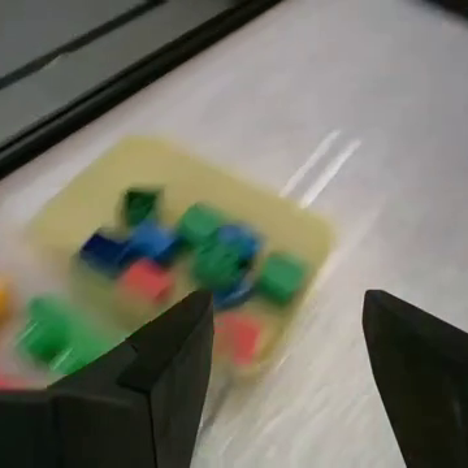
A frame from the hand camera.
(1) How wide does the hand have to open to take the small green cube at pixel (281,274)? Round it.
Solution: 0.03 m
(2) please estimate depth for the small green cube at pixel (281,274)
A. 1.51 m
B. 3.30 m
C. 0.69 m
D. 0.32 m
Solution: D. 0.32 m
(3) I want to know how far the small green cube at pixel (281,274) is from the yellow tray at pixel (146,163).
A. 0.32 m
B. 0.18 m
Solution: B. 0.18 m
